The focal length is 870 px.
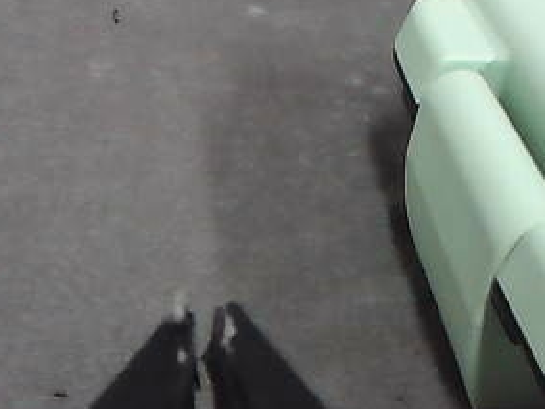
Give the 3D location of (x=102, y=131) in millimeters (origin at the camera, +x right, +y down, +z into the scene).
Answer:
(-71, -30, 361)

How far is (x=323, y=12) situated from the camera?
18.33 inches

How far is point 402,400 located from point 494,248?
6.3 centimetres

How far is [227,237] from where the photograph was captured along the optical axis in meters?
0.316

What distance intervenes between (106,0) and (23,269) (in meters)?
0.212

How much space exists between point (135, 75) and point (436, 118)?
174 mm

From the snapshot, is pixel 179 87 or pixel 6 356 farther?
pixel 179 87

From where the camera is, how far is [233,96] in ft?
1.279

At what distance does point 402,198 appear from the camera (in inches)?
13.47

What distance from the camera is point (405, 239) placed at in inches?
12.72

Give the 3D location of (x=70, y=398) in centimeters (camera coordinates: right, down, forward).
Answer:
(-5.8, 5.6, 25.4)

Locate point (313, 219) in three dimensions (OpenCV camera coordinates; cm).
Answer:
(1.5, 0.6, 32.7)

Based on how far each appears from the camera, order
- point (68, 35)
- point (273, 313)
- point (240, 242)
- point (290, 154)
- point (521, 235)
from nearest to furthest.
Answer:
1. point (521, 235)
2. point (273, 313)
3. point (240, 242)
4. point (290, 154)
5. point (68, 35)

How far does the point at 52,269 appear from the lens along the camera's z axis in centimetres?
29.4

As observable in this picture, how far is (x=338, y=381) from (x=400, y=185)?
10.5cm

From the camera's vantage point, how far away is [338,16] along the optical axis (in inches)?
18.30

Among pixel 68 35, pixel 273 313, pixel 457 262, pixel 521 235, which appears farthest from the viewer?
pixel 68 35

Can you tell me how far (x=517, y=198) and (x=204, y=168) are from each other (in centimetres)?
15.0

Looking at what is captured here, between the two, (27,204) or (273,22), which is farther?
(273,22)

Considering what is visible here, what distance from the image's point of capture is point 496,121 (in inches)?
10.00

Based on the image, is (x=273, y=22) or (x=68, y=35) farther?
(x=273, y=22)

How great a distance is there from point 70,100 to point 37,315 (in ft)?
0.426

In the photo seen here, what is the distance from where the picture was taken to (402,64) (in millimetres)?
309
